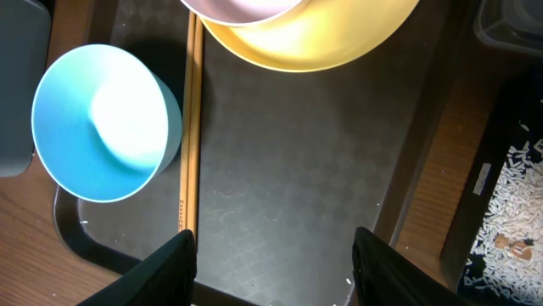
### For alignment with the yellow plate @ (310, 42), would you move the gripper left or right?
Right.

### How far to the side of the end effector does the rice lie (cm)?
18.6 cm to the right.

### Relative to my gripper, is the bowl @ (106, 114) on the left or the right?
Left.

### Along the approach vector, what's the offset from the TCP to the rice (cm)?
8.0 cm.

